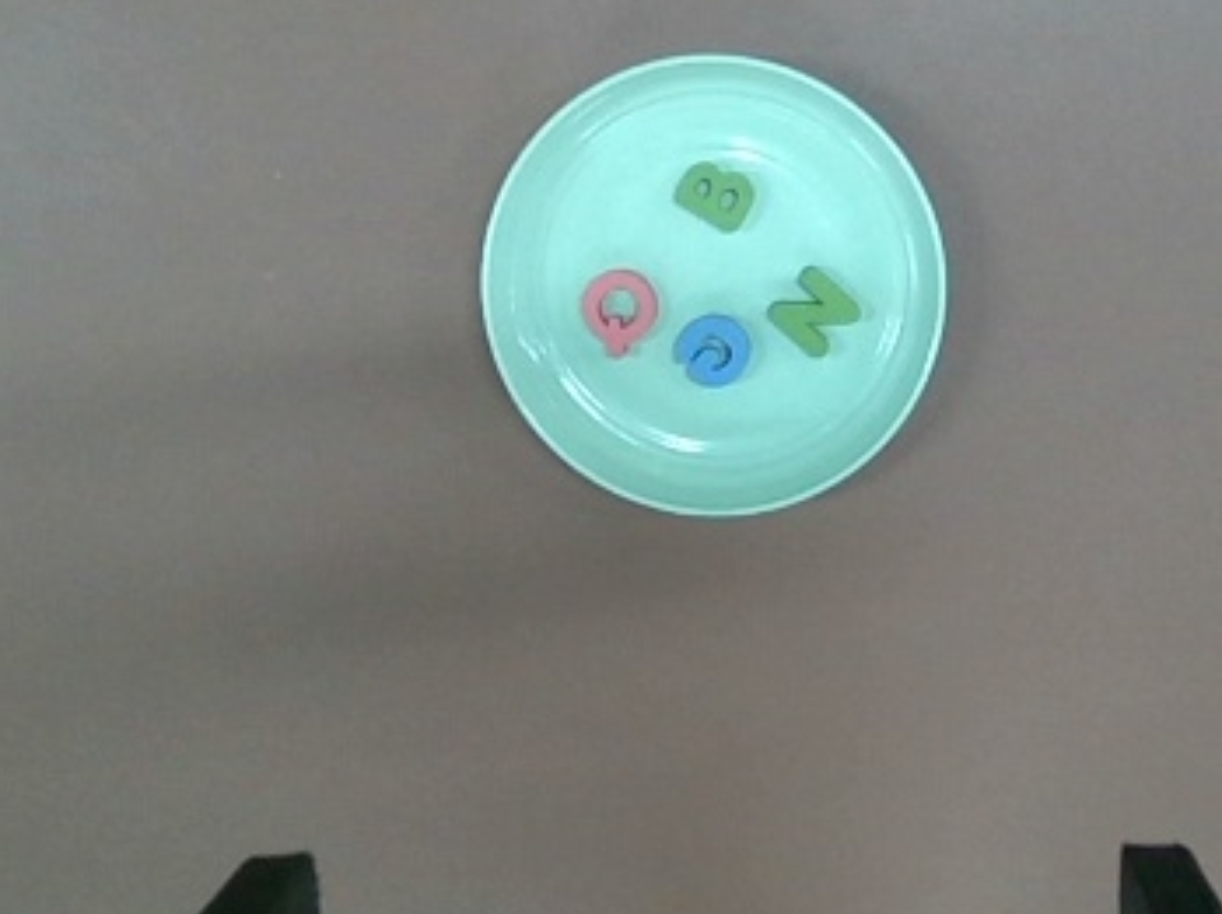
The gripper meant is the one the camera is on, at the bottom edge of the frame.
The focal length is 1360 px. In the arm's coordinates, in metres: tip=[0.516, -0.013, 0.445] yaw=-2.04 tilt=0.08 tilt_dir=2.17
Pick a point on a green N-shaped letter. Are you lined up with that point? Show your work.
Green N-shaped letter: at (828, 306)
Where the gripper would land: (814, 327)
Offset right in the image ~ 0.007 m
Offset up in the image ~ 0.009 m
Image right, in the arm's axes = (cos(yaw), sin(yaw)) = (cos(-2.04), sin(-2.04)) = (-0.452, -0.892)
Image up, in the arm's axes = (-sin(yaw), cos(yaw)) = (0.892, -0.452)
Move = offset right * image right + offset up * image up = 0.007 * (-0.452, -0.892) + 0.009 * (0.892, -0.452) = (0.005, -0.010) m
Target = tip + move = (0.516, -0.013) + (0.005, -0.010) = (0.521, -0.023) m
Distance to move = sqrt(0.005**2 + (-0.010)**2) = 0.011 m
Lined up (within 0.02 m)? 0.011 < 0.02, so yes
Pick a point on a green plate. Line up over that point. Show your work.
Green plate: at (712, 250)
Where the gripper would land: (814, 327)
Offset right in the image ~ -0.044 m
Offset up in the image ~ 0.034 m
Image right, in the arm's axes = (cos(yaw), sin(yaw)) = (cos(-2.04), sin(-2.04)) = (-0.452, -0.892)
Image up, in the arm's axes = (-sin(yaw), cos(yaw)) = (0.892, -0.452)
Move = offset right * image right + offset up * image up = -0.044 * (-0.452, -0.892) + 0.034 * (0.892, -0.452) = (0.050, 0.024) m
Target = tip + move = (0.516, -0.013) + (0.050, 0.024) = (0.566, 0.011) m
Distance to move = sqrt(0.050**2 + 0.024**2) = 0.055 m
Lined up to begin with (within 0.02 m)? 0.055 >= 0.02, so no
